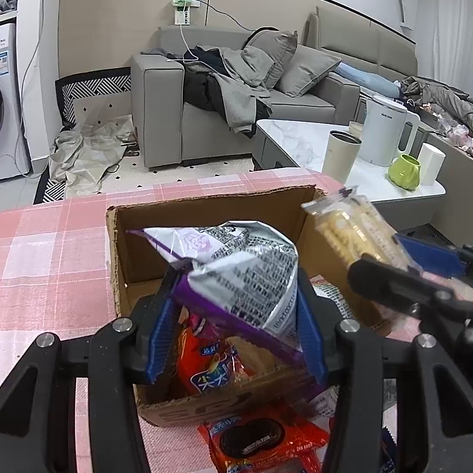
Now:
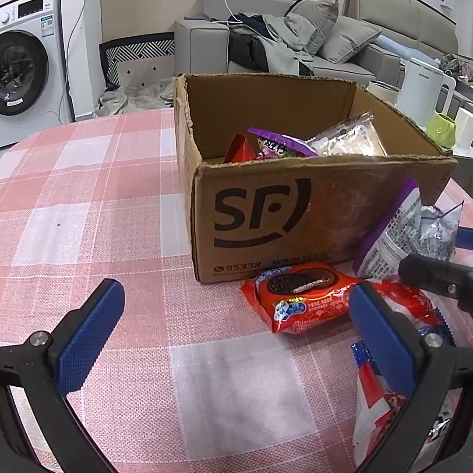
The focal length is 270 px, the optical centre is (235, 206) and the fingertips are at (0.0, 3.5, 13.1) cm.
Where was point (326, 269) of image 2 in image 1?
[273, 419]
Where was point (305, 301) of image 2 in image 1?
[253, 462]
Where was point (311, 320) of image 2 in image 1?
[261, 469]
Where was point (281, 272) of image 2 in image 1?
[232, 424]
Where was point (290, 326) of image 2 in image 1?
out of view
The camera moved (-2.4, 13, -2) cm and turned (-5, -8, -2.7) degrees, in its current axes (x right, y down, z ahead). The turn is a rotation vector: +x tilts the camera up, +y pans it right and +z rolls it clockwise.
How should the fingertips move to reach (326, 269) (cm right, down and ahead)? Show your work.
In image 1: (273, 419)
Lens distortion: too large to triangulate
Estimated depth ≈ 22.1 cm
Right of the camera ≈ 7.9 cm
Down from the camera ≈ 5.4 cm
From the fingertips = (right, down, depth) - fingertips = (7.9, 5.4, 22.1) - (0.0, 3.5, 13.1) = (7.9, 1.9, 9.0) cm
If I closed now, would that point be between the fingertips? no
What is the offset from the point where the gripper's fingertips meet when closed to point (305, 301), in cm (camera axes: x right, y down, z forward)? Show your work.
In image 1: (253, 462)
Lens distortion: too large to triangulate
Estimated depth ≈ 18.2 cm
Right of the camera ≈ 5.1 cm
Down from the camera ≈ 6.9 cm
From the fingertips = (right, down, depth) - fingertips = (5.1, 6.9, 18.2) - (0.0, 3.5, 13.1) = (5.1, 3.4, 5.1) cm
If I closed now, would that point be between the fingertips? no
